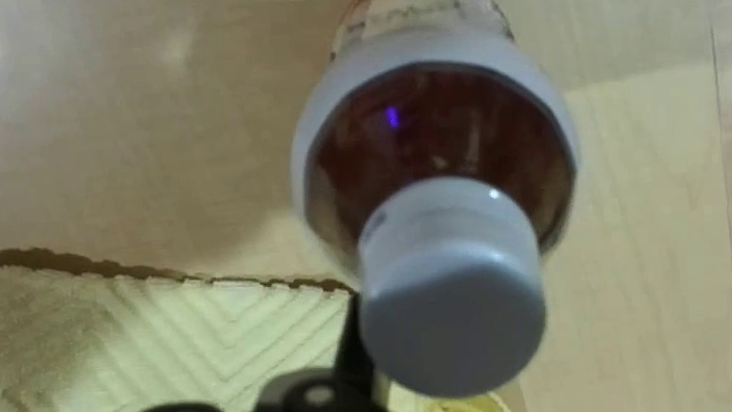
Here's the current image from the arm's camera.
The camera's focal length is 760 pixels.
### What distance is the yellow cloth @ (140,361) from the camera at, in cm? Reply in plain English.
The distance between the lens and the yellow cloth @ (140,361) is 34.8 cm.

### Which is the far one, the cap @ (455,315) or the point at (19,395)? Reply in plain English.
Of the pair the cap @ (455,315) and the point at (19,395), the one farther out is the point at (19,395).

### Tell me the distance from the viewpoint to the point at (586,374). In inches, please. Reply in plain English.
The depth of the point at (586,374) is 14.8 in.

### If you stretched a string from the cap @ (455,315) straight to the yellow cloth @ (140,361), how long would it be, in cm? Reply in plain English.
The straight-line distance between the cap @ (455,315) and the yellow cloth @ (140,361) is 25.0 cm.

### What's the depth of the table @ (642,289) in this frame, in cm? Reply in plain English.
The range from the camera to the table @ (642,289) is 35.3 cm.

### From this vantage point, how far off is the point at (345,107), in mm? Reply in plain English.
Relative to the camera, the point at (345,107) sits at a depth of 166 mm.

